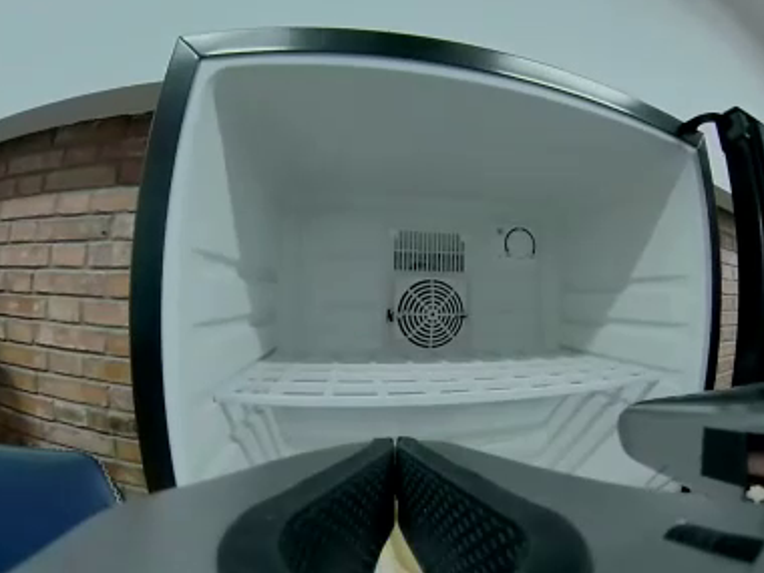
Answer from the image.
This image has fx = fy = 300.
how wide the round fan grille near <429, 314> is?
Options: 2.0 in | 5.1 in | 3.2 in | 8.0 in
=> 3.2 in
